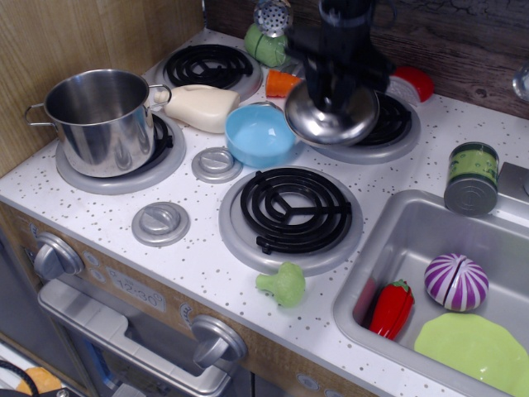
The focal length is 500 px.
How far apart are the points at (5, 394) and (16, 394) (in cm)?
0.6
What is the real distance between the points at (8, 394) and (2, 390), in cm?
0.4
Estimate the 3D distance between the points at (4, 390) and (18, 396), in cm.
0.9
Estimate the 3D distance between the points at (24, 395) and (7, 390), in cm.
1.0
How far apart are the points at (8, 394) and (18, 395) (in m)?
0.005
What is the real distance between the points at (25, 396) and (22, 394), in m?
0.002
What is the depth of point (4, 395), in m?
0.258
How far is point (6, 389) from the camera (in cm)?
26.0
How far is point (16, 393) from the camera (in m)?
0.259
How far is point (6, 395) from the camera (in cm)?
25.8
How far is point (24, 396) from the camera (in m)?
0.258
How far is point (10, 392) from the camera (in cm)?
25.9
